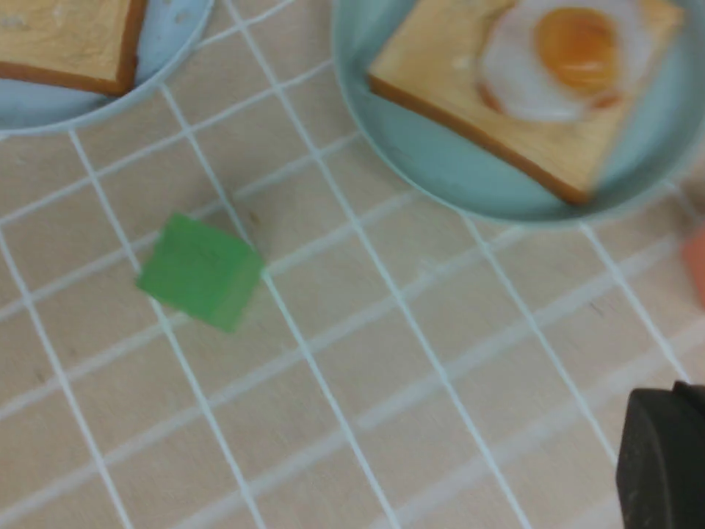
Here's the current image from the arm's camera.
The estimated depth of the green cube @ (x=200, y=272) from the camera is 28 cm.
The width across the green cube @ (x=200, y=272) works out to 5 cm.
